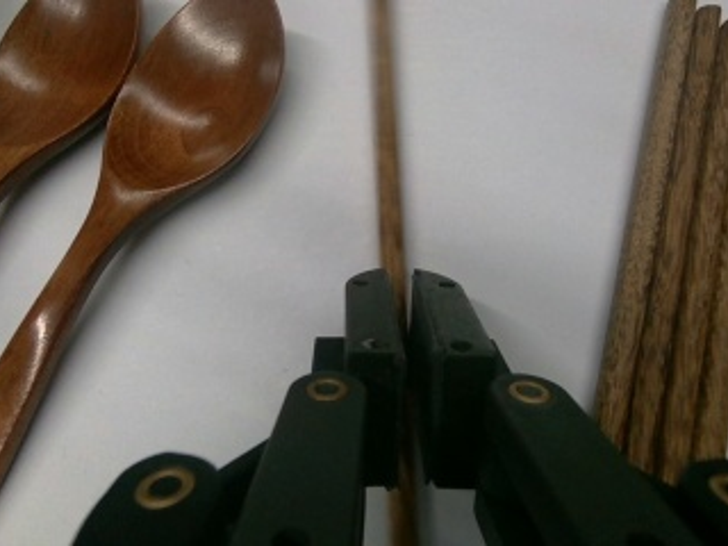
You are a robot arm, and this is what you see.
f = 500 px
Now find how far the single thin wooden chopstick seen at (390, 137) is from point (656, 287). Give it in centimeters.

7.5 cm.

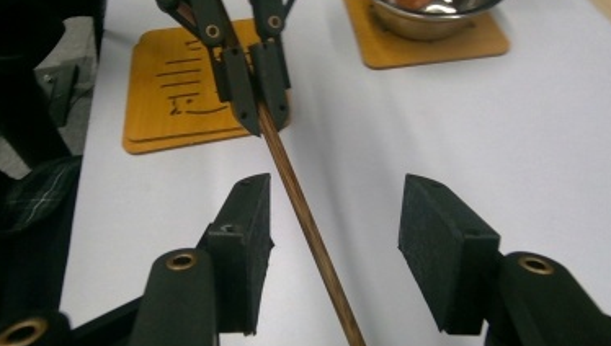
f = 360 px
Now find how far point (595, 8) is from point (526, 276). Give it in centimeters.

43.7 cm.

